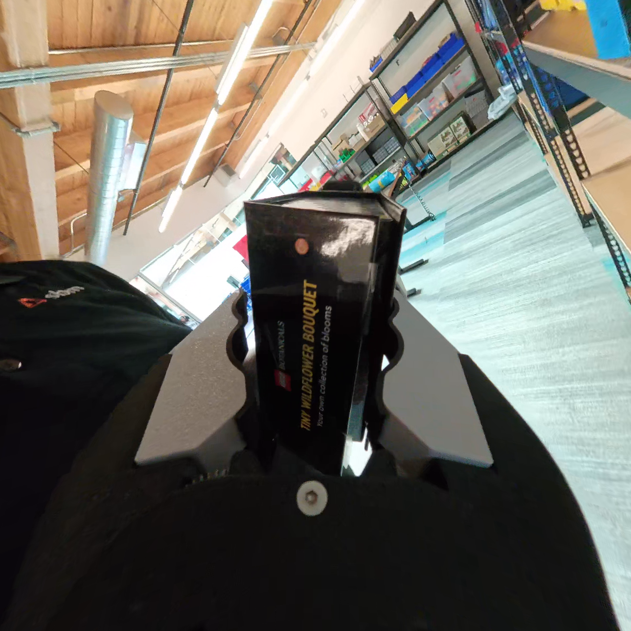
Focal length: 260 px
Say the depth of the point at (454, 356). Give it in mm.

88 millimetres

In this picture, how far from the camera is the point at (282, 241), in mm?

102 millimetres

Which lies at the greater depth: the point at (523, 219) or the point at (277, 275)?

The point at (523, 219)

